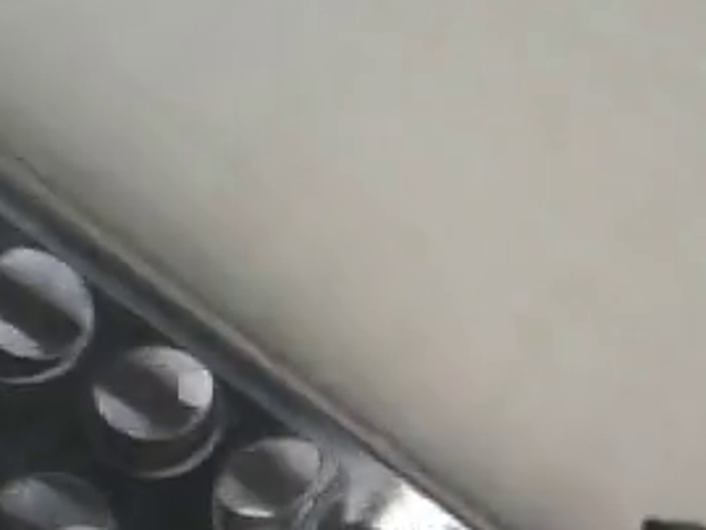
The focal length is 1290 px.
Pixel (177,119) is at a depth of 11.8in.
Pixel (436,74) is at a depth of 12.1in.
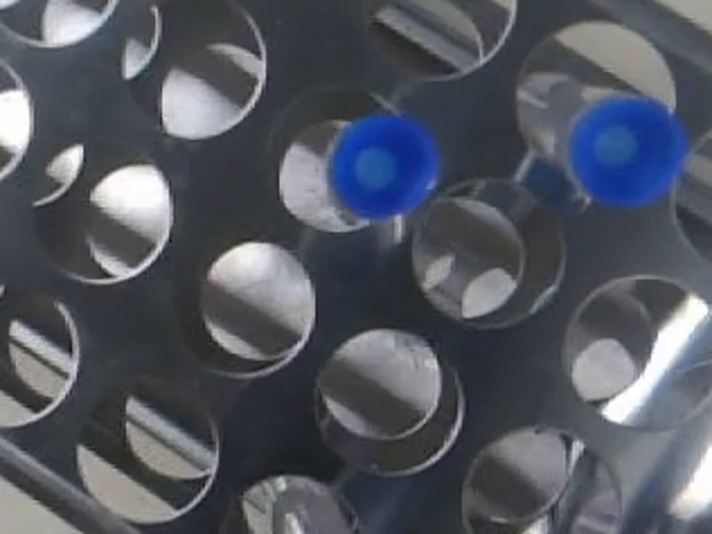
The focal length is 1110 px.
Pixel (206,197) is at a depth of 6.5in.
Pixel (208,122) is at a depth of 6.6in.
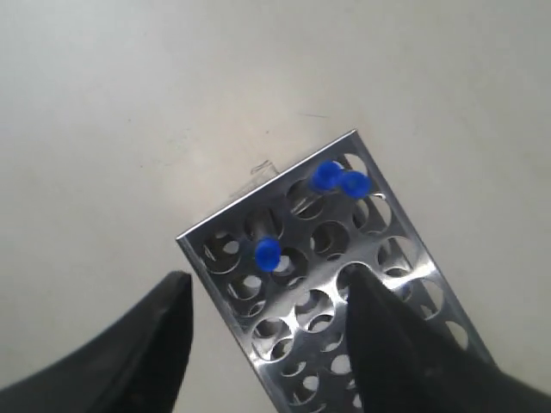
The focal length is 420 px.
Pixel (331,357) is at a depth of 8.6in.
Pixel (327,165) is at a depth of 7.4in.
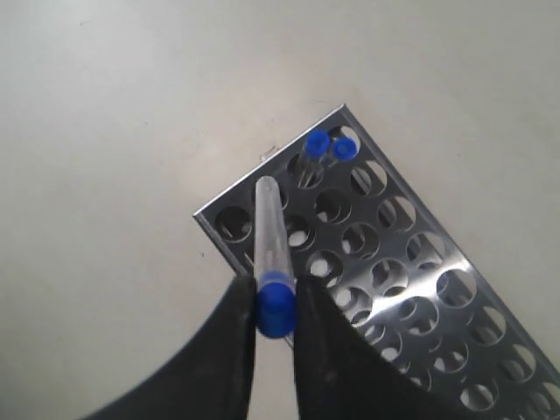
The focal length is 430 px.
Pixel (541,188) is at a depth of 13.0in.
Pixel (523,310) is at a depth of 12.8in.
